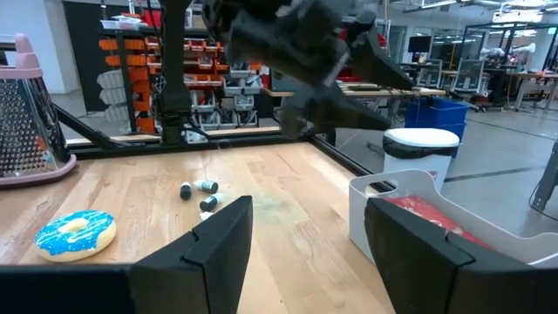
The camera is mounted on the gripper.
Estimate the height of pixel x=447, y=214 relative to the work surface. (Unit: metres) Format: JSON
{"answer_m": 0.045}
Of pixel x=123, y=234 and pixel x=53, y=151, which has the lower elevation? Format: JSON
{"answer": "pixel x=123, y=234"}
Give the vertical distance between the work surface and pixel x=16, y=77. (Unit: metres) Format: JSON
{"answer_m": 0.188}
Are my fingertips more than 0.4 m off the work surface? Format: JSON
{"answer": false}
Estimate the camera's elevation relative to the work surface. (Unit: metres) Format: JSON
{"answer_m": 0.246}
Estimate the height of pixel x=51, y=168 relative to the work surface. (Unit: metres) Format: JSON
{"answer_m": 0.025}
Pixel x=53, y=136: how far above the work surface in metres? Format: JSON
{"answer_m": 0.081}
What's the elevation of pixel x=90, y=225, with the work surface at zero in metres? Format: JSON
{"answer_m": 0.031}
